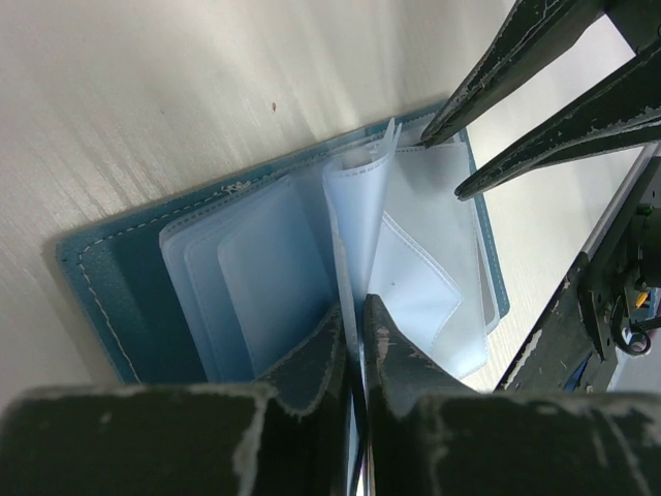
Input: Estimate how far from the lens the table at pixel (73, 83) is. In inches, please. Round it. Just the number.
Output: 4
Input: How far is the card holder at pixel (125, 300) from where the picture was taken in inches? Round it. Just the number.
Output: 4
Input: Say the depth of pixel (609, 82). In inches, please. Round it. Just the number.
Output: 4
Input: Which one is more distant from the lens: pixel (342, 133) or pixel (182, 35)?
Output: pixel (342, 133)
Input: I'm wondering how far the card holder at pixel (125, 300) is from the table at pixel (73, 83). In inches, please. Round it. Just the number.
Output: 2
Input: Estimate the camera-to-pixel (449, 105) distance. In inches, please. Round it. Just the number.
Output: 6
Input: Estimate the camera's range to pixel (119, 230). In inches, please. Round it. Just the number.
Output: 4
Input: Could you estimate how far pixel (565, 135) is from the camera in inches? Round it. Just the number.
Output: 5
